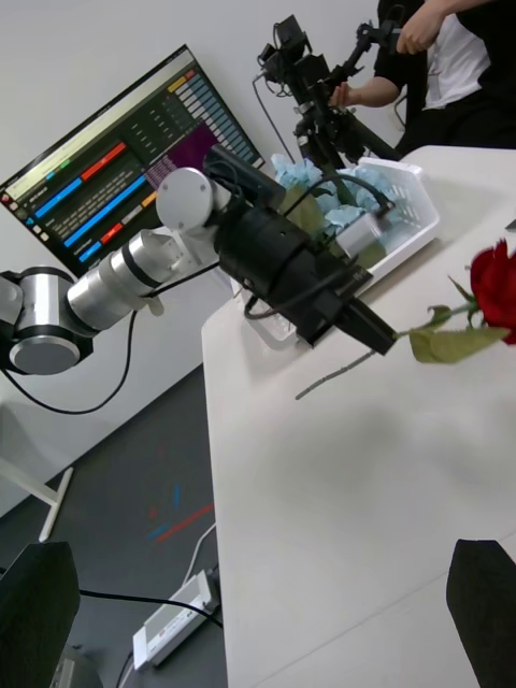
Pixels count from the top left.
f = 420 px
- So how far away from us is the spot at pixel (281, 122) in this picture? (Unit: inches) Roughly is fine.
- The spot at pixel (281, 122) sits 90 inches from the camera.
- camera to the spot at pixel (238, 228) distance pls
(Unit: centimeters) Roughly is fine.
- The estimated depth of the spot at pixel (238, 228) from the camera is 44 centimeters.
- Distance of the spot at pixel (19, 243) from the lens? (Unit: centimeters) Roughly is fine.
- The spot at pixel (19, 243) has a depth from the camera of 228 centimeters.
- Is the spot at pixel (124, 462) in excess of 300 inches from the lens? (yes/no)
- no
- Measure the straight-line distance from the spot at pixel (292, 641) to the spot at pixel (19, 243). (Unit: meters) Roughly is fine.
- Between the spot at pixel (292, 641) and the spot at pixel (19, 243), the distance is 2.44 meters.
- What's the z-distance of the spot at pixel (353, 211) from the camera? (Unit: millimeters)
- From where the picture was taken, the spot at pixel (353, 211) is about 743 millimeters away.
